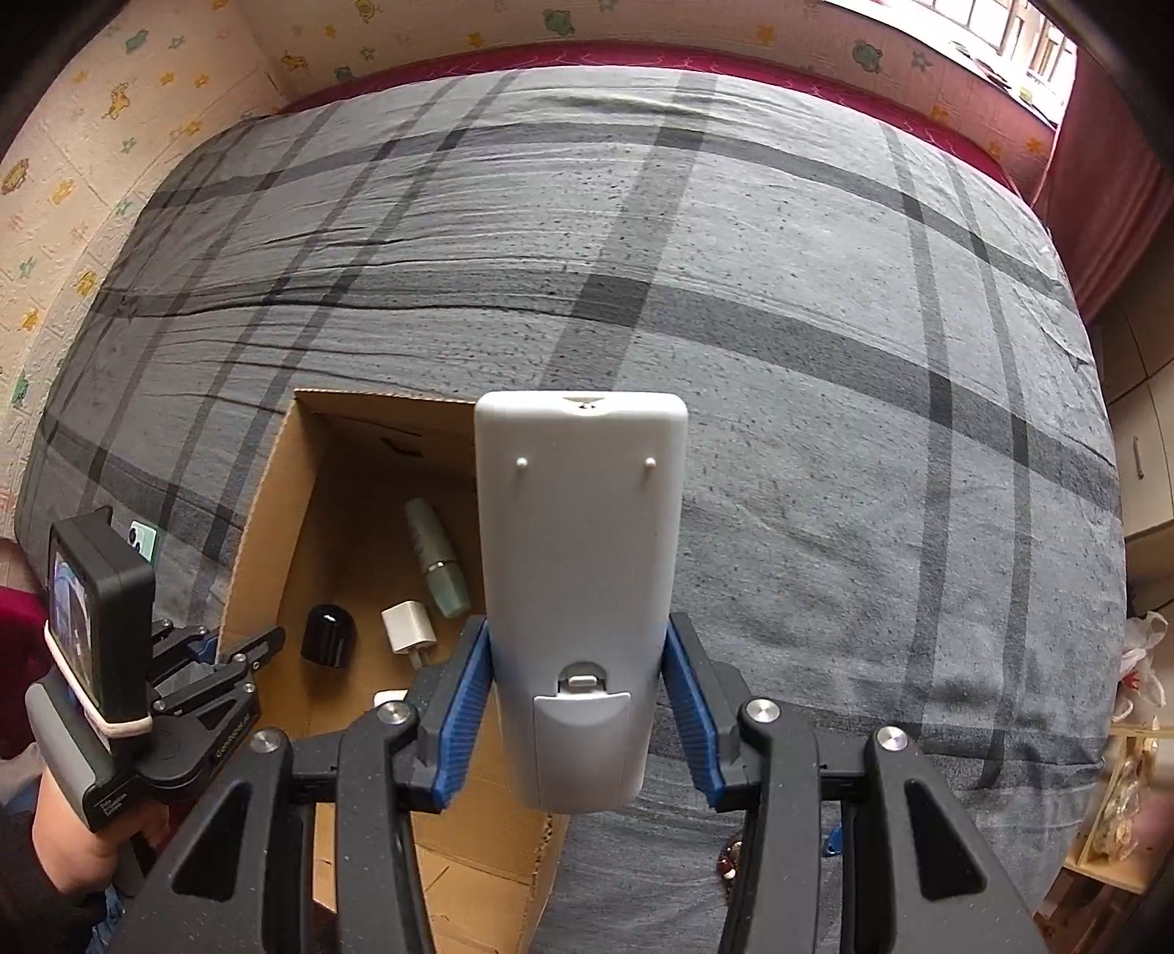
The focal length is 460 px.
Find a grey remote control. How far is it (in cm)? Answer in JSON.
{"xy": [579, 557], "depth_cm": 9.6}
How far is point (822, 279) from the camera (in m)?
0.337
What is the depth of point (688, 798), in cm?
24.4
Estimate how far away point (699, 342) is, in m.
0.329
